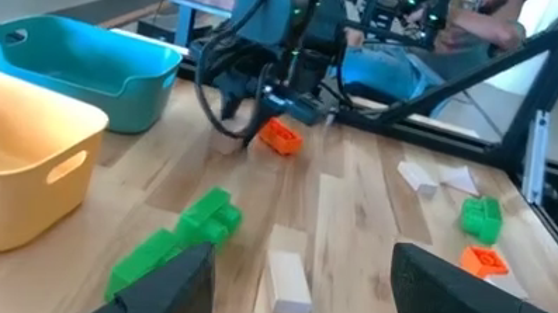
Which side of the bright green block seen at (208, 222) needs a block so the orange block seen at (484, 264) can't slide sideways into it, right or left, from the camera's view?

right

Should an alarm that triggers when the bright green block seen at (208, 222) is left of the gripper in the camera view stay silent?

no

